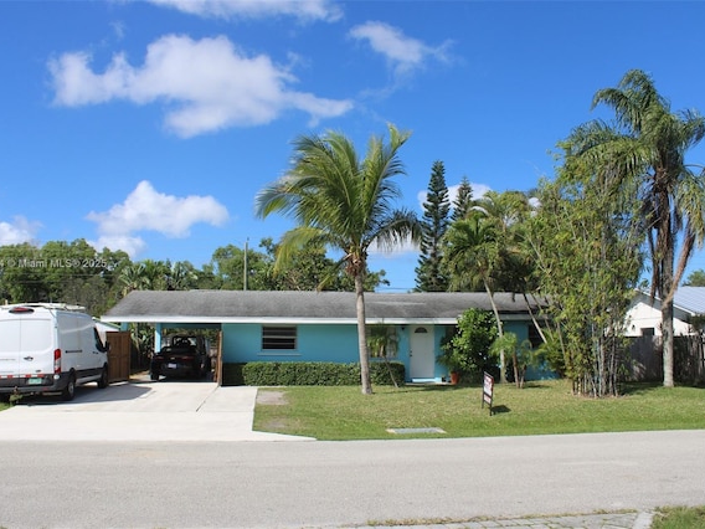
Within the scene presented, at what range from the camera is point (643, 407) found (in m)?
16.0

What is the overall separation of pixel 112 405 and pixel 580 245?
13.2 meters

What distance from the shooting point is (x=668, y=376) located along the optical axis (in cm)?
2030

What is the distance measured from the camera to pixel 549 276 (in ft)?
61.1

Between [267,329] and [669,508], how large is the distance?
60.8 feet

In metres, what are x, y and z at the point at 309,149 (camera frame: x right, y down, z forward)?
(-1.17, -3.12, 17.50)

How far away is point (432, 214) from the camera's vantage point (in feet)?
171

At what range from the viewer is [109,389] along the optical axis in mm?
20147

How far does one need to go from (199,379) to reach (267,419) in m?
11.7

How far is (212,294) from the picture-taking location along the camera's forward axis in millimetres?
26139

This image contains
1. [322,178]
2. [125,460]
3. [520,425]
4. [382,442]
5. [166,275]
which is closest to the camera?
[125,460]

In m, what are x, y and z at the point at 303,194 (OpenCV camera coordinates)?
(-1.36, -1.95, 17.88)

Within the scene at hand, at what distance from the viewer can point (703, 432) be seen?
12.5 metres

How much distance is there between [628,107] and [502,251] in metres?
5.97

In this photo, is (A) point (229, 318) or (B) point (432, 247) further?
(B) point (432, 247)

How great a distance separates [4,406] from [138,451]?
25.8 feet

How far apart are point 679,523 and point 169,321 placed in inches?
732

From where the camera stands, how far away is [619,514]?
654cm

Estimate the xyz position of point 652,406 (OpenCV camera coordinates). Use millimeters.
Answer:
(7455, 3535, 16119)

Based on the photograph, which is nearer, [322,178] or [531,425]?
[531,425]

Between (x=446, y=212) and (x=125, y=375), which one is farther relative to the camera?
(x=446, y=212)

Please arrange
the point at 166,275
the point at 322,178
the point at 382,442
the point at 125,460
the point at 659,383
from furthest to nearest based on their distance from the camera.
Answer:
1. the point at 166,275
2. the point at 659,383
3. the point at 322,178
4. the point at 382,442
5. the point at 125,460

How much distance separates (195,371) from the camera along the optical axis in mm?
24401
